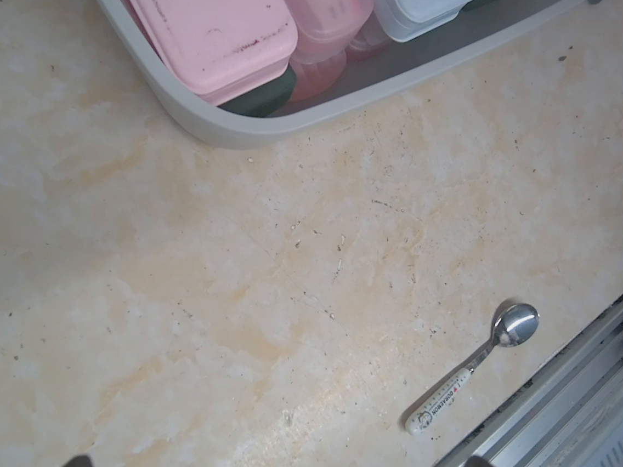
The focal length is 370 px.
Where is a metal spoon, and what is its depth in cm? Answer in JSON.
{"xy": [478, 365], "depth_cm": 35.2}
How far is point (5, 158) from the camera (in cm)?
25.7
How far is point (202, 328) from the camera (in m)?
0.283
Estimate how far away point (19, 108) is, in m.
0.262
